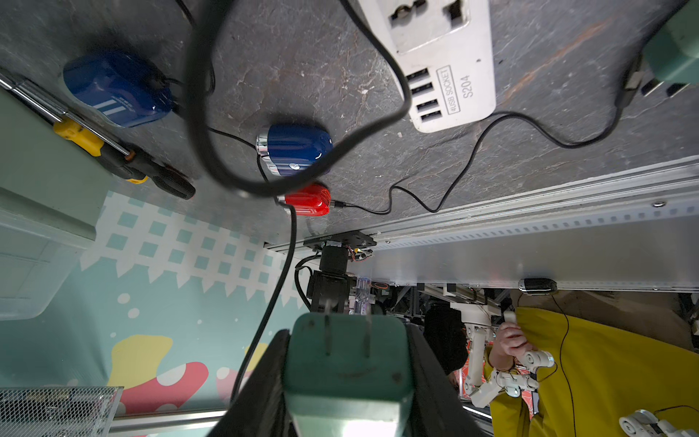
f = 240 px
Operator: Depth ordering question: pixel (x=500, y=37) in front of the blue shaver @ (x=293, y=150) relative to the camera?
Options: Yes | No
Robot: Yes
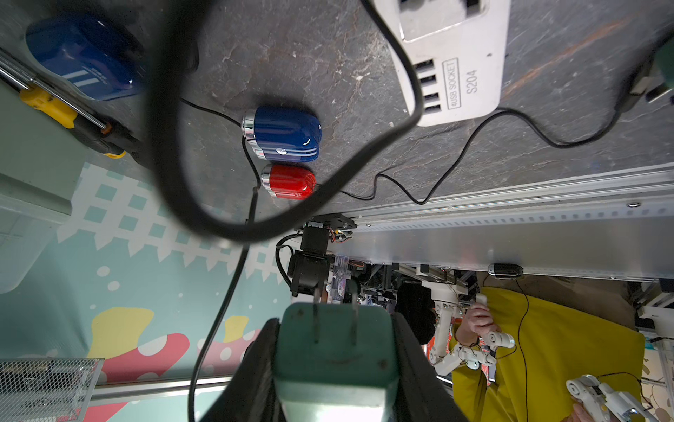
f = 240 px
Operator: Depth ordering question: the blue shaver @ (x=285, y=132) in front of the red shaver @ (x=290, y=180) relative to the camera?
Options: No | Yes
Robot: Yes
